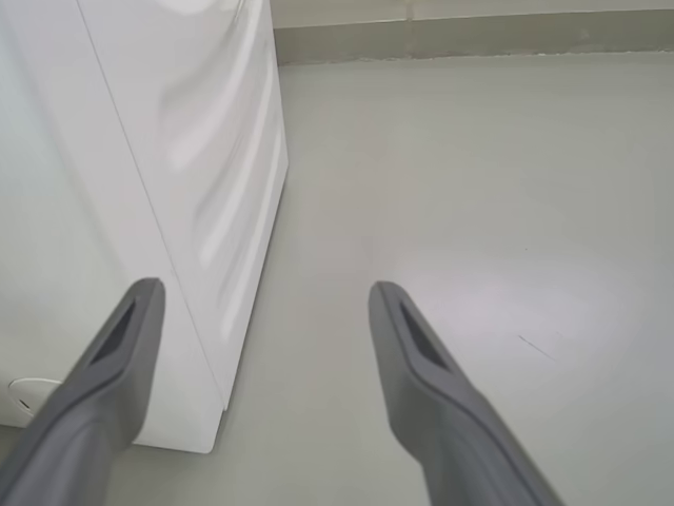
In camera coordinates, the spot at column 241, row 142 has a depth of 47cm.
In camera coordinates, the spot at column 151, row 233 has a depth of 30cm.
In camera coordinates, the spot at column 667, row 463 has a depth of 45cm.
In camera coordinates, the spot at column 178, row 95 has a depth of 32cm.
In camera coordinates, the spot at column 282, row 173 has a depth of 68cm.
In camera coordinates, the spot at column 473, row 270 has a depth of 59cm.
